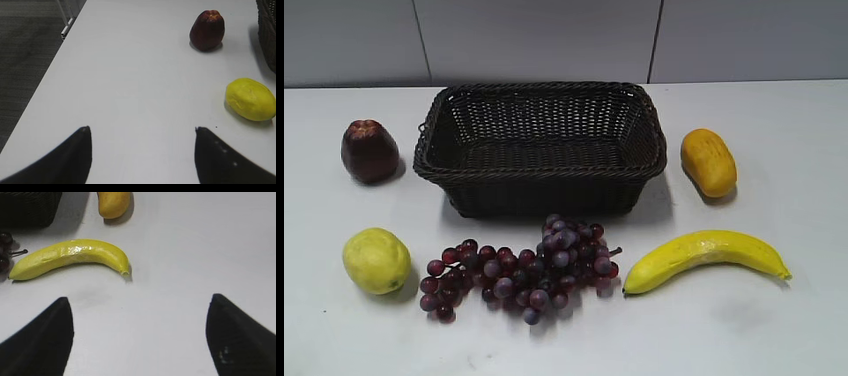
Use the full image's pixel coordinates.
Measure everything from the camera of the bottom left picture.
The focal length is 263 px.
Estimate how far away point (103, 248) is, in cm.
36.9
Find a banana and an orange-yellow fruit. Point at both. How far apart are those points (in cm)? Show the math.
Banana: at (70, 257), depth ≈ 37.4 cm
Orange-yellow fruit: at (113, 193), depth ≈ 42.7 cm
Gap in the image plane ≈ 11.8 cm
Depth gap = 42.7 - 37.4 = 5.3 cm
Total distance = √(gap in the image plane² + depth gap²) = √(11.8² + 5.3²) = 12.9 cm
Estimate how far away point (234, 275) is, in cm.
36.8
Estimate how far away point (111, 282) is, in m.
0.375
